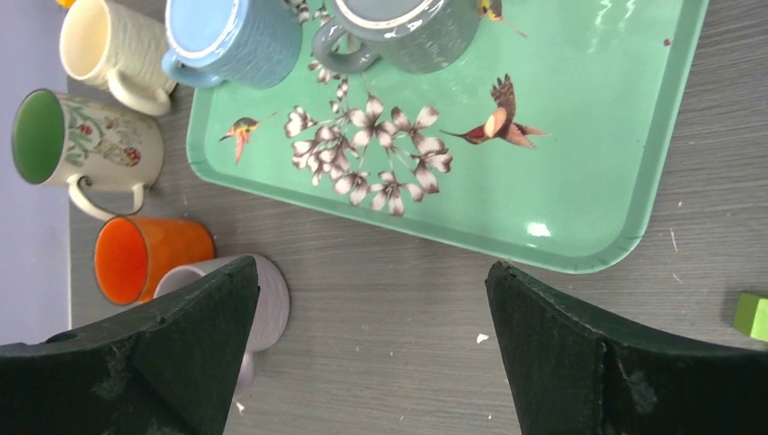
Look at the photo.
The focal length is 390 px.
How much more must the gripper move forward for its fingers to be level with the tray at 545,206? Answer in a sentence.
Moving straight along its axis, the tool tip reaches the level of the tray at 545,206 after 118 millimeters.

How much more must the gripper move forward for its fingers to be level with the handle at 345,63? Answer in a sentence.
Moving straight along its axis, the tool tip reaches the level of the handle at 345,63 after 238 millimeters.

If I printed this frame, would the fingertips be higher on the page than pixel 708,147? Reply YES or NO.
NO.

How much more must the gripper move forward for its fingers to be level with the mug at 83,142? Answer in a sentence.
Moving straight along its axis, the tool tip reaches the level of the mug at 83,142 after 238 millimeters.

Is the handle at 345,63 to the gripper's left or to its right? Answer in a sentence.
Measured against the claw, the handle at 345,63 lies left.

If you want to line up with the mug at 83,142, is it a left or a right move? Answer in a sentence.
The lateral correction needed for the mug at 83,142 is to the left.

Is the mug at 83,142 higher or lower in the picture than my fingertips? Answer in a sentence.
In the picture, the mug at 83,142 appears higher than the fingertips.

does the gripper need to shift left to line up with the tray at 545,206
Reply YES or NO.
NO.

